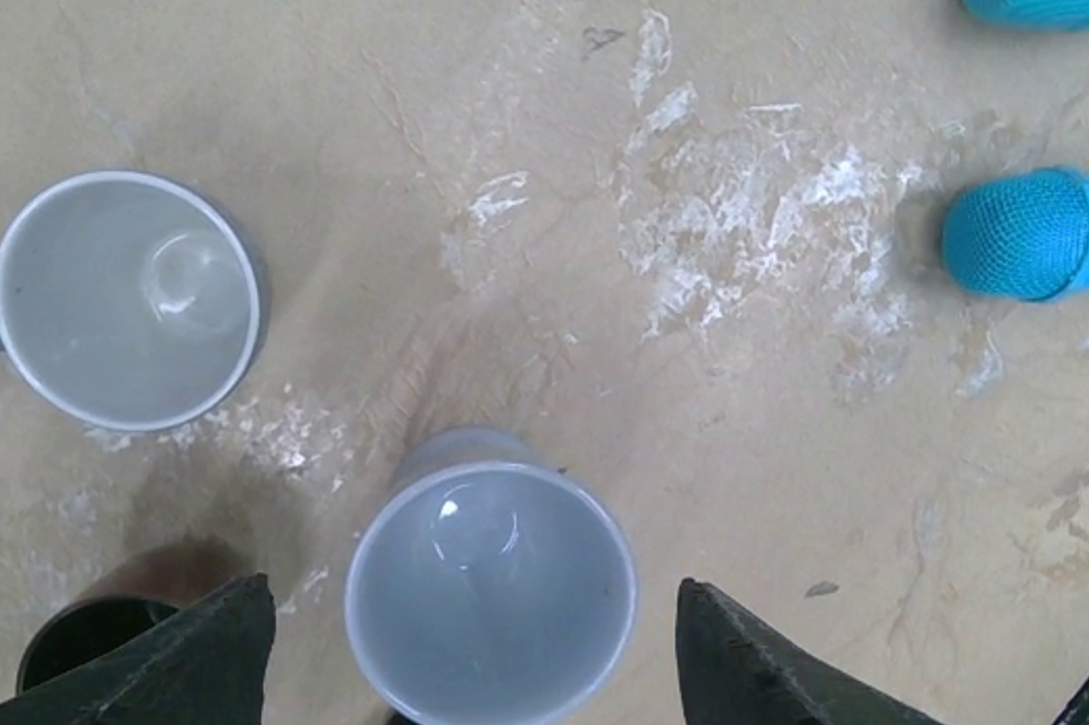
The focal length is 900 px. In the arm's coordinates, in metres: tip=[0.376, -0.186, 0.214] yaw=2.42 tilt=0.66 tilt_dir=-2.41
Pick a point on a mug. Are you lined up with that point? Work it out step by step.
Mug: pixel (492, 575)
Going straight down, the gripper lands at: (454, 468)
Error right in the picture ≈ 0.016 m
Error up in the picture ≈ -0.056 m
Picture right, in the arm's axes = (cos(yaw), sin(yaw)) = (cos(2.42), sin(2.42)) = (-0.751, 0.661)
Picture up, in the arm's axes = (-sin(yaw), cos(yaw)) = (-0.661, -0.751)
Move = error right × picture right + error up × picture up = 0.016 × (-0.751, 0.661) + (-0.056) × (-0.661, -0.751) = (0.025, 0.053) m
New position = tip + move = (0.376, -0.186) + (0.025, 0.053) = (0.401, -0.133) m
Length of the move = √(0.025² + 0.053²) = 0.059 m
Lined up (within 0.02 m)? 0.059 ≥ 0.02, so no
